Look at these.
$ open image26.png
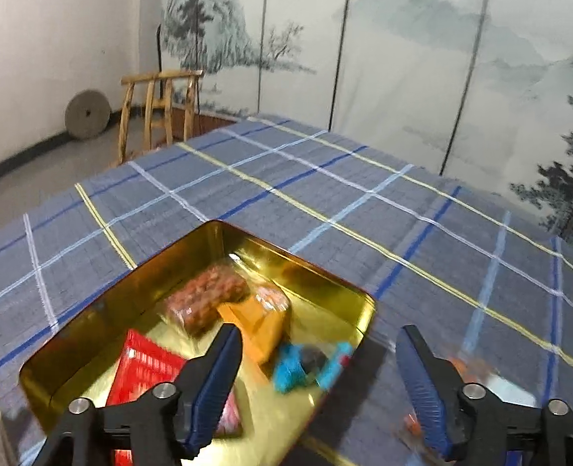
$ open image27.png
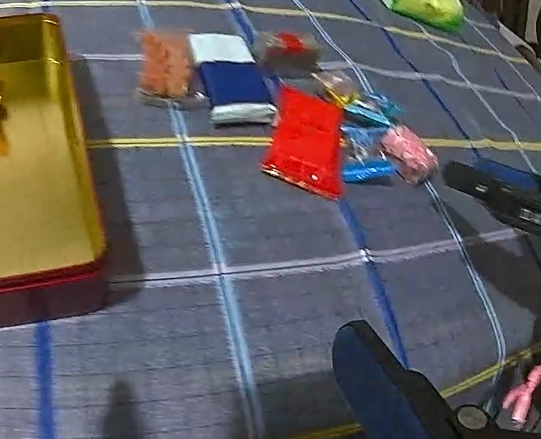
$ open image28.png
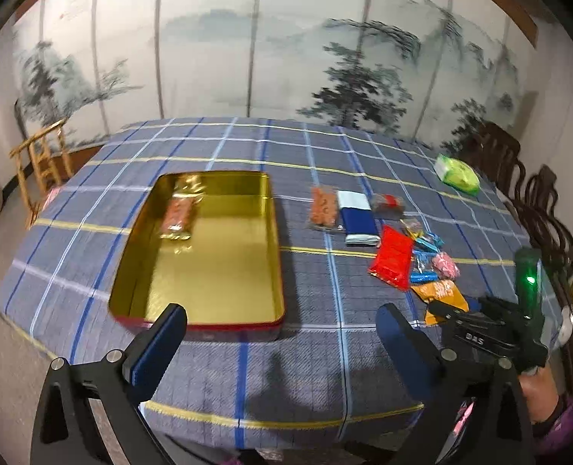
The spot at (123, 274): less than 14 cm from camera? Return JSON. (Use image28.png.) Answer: {"result": false}
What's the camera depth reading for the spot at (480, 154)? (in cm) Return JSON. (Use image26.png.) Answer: {"result_cm": 86.1}
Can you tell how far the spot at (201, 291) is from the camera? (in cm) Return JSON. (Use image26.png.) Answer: {"result_cm": 26.1}
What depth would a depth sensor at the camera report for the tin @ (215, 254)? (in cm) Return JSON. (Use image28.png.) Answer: {"result_cm": 29.0}
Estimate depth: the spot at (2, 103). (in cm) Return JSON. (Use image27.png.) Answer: {"result_cm": 28.2}
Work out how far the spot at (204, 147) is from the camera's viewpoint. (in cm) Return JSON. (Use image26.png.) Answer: {"result_cm": 56.2}
